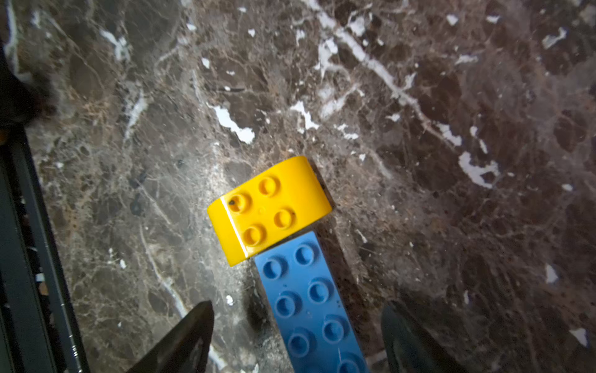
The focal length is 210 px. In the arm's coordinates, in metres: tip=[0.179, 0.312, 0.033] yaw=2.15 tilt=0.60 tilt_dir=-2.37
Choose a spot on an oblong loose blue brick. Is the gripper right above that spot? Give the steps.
Oblong loose blue brick: pixel (309, 300)
Where the gripper would land: (293, 312)
Offset right in the image ~ 0.008 m
Offset up in the image ~ 0.005 m
Image right, in the arm's axes = (cos(yaw), sin(yaw)) = (cos(2.15), sin(2.15)) = (-0.547, 0.837)
Image up, in the arm's axes = (-sin(yaw), cos(yaw)) = (-0.837, -0.547)
Move = offset right * image right + offset up * image up = 0.008 * (-0.547, 0.837) + 0.005 * (-0.837, -0.547) = (-0.009, 0.004) m
New position = tip + move = (0.179, 0.312) + (-0.009, 0.004) = (0.170, 0.316) m
Length of the move = sqrt((-0.009)**2 + 0.004**2) = 0.010 m
Lined up (within 0.02 m)? 0.010 < 0.02, so yes
